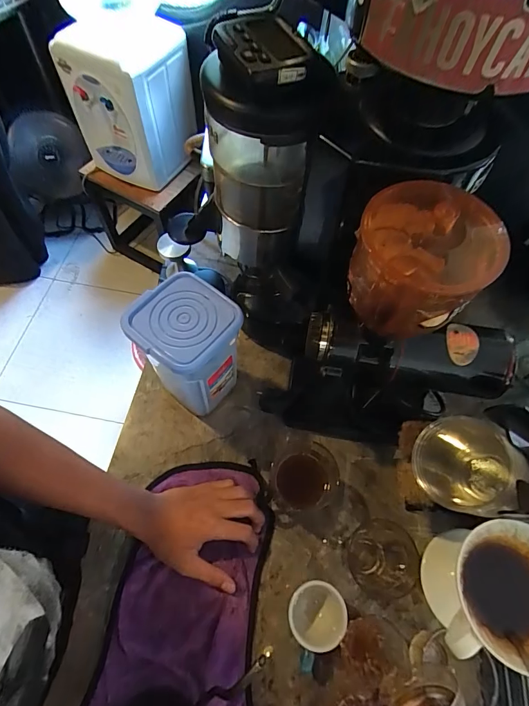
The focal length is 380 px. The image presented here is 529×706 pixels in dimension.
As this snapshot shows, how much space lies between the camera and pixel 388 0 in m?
0.237

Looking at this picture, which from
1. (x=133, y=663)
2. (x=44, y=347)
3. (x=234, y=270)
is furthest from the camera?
(x=44, y=347)

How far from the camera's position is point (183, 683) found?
40.6 cm

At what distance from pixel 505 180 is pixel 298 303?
364 mm

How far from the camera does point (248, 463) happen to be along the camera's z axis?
52.4 centimetres

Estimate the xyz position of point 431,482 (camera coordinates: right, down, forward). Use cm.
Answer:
(17.6, 13.6, 39.5)

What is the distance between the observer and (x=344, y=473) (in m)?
0.530

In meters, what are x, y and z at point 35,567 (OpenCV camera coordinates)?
(-0.204, 0.191, 0.333)

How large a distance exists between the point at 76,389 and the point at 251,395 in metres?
1.247

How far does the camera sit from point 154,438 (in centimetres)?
54.0

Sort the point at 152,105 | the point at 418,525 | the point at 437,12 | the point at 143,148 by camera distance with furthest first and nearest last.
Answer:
the point at 143,148 > the point at 152,105 > the point at 418,525 > the point at 437,12

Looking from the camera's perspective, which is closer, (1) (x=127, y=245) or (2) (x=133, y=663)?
(2) (x=133, y=663)

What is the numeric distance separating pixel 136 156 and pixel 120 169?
9.9 centimetres

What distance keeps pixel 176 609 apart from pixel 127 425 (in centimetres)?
24.2

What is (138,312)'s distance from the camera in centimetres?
40.9

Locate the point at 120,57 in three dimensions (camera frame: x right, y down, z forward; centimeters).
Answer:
(-43.4, -88.6, 112.7)

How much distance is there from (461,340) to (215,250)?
0.459 meters

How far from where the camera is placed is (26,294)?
5.647 feet

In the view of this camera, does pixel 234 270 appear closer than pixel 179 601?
No

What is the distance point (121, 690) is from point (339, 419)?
395mm

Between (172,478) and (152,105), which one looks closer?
(172,478)

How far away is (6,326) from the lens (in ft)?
5.454

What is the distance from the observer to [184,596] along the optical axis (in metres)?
0.449
